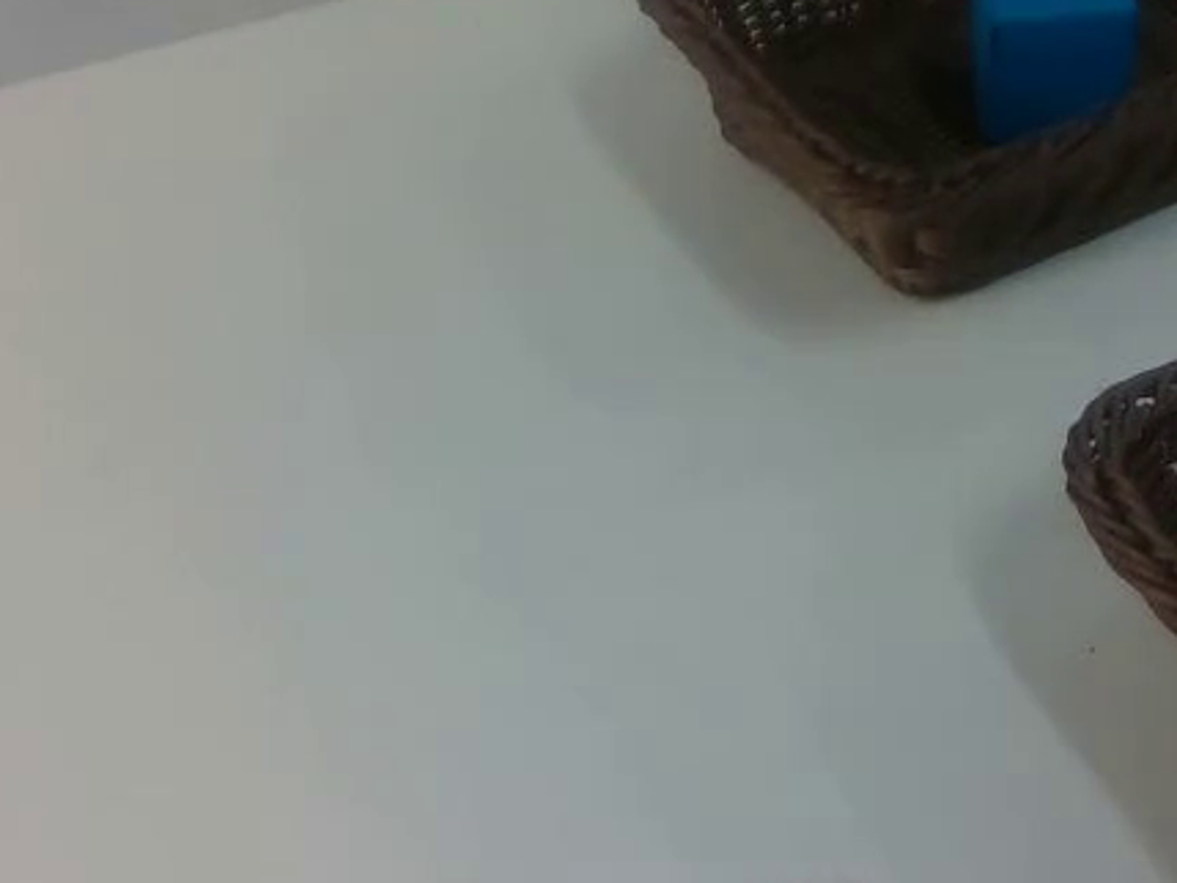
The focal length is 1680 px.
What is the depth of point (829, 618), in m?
0.499
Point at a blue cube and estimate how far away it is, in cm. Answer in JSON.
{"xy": [1057, 9], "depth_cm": 57.1}
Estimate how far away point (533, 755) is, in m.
0.474
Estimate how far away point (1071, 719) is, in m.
0.470
